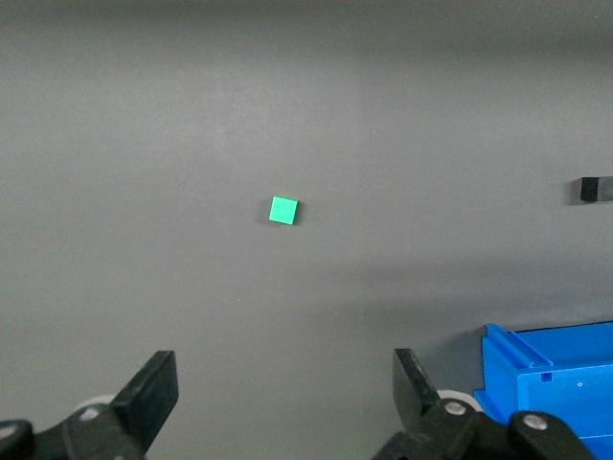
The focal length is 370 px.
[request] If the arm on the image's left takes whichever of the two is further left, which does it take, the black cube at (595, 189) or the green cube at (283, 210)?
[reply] The green cube
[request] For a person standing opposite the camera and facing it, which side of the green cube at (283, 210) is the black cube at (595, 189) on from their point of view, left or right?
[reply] Left
